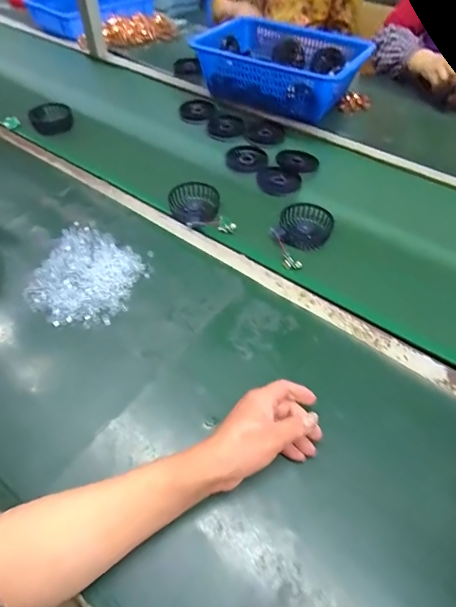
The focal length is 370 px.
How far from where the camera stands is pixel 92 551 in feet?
1.030

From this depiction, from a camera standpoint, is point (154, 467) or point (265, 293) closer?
point (154, 467)

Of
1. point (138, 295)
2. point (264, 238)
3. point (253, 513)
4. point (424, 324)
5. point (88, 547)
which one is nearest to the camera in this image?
point (88, 547)

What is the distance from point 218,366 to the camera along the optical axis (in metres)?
0.478

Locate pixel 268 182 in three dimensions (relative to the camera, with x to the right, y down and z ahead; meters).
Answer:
(0.078, -0.234, 0.724)

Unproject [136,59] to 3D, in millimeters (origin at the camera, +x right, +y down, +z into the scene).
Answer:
(-275, -736, 1128)

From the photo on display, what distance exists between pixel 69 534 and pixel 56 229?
0.456m

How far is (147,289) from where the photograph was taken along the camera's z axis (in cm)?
54.6

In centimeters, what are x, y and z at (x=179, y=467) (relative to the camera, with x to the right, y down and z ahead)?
(-4.4, 15.0, 34.2)

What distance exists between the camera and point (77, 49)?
1.098m

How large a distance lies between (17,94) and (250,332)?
3.112 ft

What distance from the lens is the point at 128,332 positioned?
50.2 cm

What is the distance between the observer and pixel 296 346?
19.16 inches

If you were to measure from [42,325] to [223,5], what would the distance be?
3.880 feet

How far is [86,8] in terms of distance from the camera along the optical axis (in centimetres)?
98.2

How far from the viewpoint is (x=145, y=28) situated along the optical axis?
1.142 metres

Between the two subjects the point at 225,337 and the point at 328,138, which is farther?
the point at 328,138

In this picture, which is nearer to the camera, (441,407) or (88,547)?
(88,547)

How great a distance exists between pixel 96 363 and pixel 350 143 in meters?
0.685

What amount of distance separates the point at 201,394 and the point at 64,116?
72.7cm

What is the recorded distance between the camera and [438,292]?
2.122 ft

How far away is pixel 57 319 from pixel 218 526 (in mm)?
331

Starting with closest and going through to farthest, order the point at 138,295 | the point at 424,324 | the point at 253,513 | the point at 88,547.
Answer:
the point at 88,547 < the point at 253,513 < the point at 138,295 < the point at 424,324
